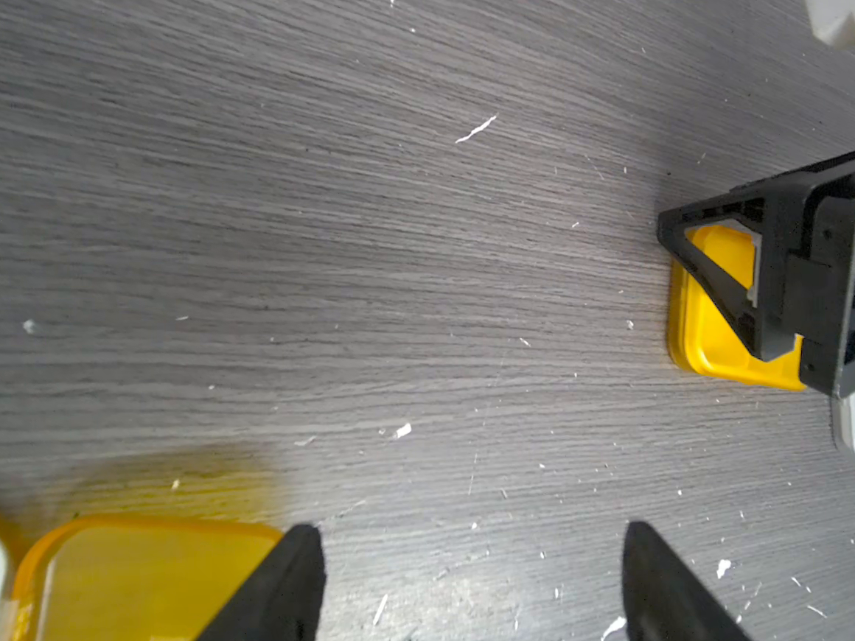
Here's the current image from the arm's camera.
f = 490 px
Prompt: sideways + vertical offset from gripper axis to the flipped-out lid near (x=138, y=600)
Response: Left 3.4 inches and down 1.8 inches.

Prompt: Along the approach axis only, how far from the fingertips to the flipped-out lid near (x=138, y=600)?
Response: About 0.8 inches.

